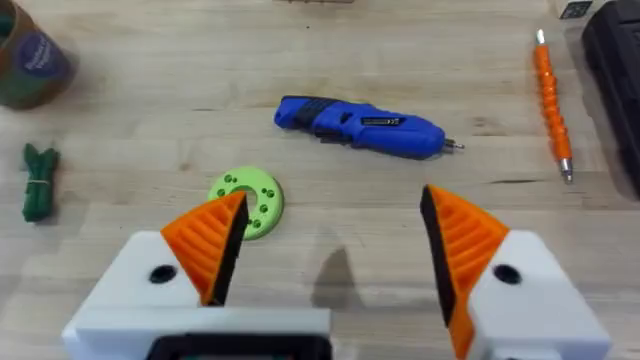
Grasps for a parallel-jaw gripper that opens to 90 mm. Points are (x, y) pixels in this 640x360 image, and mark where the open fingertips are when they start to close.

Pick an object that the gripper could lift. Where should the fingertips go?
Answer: [[352, 155], [363, 101]]

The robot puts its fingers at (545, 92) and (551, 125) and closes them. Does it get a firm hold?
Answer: No

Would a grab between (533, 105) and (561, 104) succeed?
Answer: Yes

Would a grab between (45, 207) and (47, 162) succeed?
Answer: No

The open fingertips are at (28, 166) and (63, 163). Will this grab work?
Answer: Yes

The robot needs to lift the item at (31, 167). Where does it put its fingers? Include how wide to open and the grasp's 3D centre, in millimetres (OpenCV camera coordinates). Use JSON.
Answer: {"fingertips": [[23, 189], [69, 179]], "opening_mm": 65, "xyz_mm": [-371, 13, 487]}

